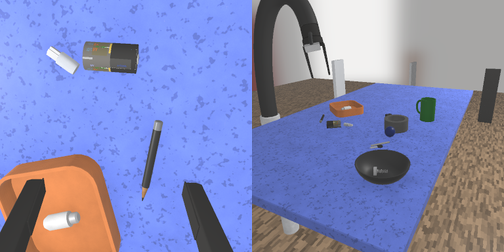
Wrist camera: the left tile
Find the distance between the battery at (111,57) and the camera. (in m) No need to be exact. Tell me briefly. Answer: 0.28 m.
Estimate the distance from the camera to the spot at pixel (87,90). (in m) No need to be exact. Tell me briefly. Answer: Estimated at 0.33 m.
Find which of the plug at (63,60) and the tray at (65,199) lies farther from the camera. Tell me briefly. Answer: I think the tray.
